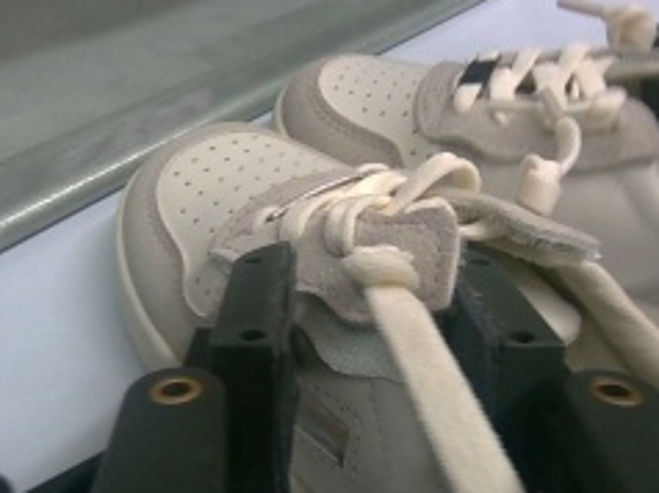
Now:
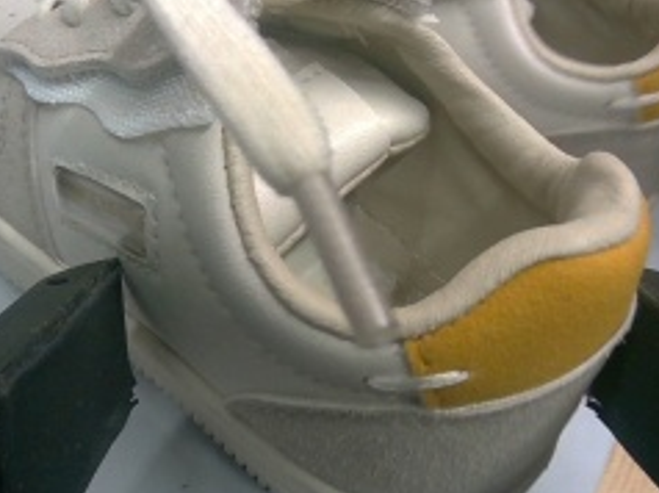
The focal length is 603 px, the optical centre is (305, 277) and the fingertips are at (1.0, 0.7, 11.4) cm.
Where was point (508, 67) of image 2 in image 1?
out of view
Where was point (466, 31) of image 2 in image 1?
[619, 197]
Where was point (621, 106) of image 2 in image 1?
out of view
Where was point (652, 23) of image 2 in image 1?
out of view
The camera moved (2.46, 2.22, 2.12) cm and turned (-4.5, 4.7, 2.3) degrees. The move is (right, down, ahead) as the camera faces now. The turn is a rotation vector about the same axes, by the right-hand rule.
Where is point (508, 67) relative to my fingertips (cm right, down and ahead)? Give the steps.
In image 1: out of view, so can't triangulate
Depth ≈ 11.8 cm
Right of the camera = (x − centre x) × depth / focal length = (508 − 305) × 11.8 / 603 = 4.0 cm
Down from the camera = (y − centre y) × depth / focal length = (67 − 277) × 11.8 / 603 = -4.1 cm
From the fingertips = (right, down, depth) − fingertips = (4.0, -4.1, 11.8) − (1.0, 0.7, 11.4) = (3.0, -4.8, 0.4) cm
Would the fingertips close on that exact spot? no
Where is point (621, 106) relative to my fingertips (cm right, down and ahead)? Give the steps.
In image 1: out of view, so can't triangulate
Depth ≈ 12.8 cm
Right of the camera = (x − centre x) × depth / focal length = (621 − 305) × 12.8 / 603 = 6.7 cm
Down from the camera = (y − centre y) × depth / focal length = (106 − 277) × 12.8 / 603 = -3.6 cm
From the fingertips = (right, down, depth) − fingertips = (6.7, -3.6, 12.8) − (1.0, 0.7, 11.4) = (5.7, -4.3, 1.4) cm
Would the fingertips close on that exact spot? no
